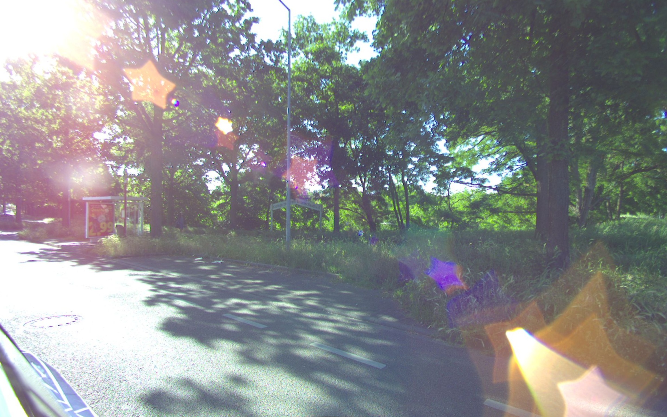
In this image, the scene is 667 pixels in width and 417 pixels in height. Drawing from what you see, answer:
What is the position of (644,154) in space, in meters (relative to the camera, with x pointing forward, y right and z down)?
(23.49, 21.42, -3.51)

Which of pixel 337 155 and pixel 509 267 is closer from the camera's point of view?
pixel 509 267

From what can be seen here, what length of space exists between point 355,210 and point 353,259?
17.9 meters

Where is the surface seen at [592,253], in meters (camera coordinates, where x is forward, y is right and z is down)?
(7.18, 5.48, 0.92)

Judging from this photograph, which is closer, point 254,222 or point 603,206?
point 254,222

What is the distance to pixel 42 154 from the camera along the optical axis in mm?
22293

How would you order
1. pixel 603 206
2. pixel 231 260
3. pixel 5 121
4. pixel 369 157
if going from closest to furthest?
1. pixel 231 260
2. pixel 369 157
3. pixel 5 121
4. pixel 603 206

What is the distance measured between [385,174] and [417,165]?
730 cm

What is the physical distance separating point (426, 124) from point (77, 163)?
26776 millimetres

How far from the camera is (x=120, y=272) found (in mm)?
9702

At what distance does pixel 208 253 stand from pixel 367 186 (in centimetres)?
1346

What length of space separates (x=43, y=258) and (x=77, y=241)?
8.92 metres

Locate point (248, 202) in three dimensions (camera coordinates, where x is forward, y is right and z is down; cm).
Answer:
(2915, -674, -39)

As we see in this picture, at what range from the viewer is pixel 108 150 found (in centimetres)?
2480

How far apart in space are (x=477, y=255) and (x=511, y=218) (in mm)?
21796

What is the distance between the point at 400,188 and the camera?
2522cm

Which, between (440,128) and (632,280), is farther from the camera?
(440,128)

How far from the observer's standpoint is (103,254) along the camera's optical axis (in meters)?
13.1

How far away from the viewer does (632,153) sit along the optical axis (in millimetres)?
23948

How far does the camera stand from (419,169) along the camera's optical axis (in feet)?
71.0

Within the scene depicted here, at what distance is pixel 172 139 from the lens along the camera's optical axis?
63.7 ft

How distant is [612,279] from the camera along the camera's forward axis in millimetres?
4858

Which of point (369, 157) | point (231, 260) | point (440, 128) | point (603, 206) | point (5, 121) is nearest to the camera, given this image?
point (231, 260)
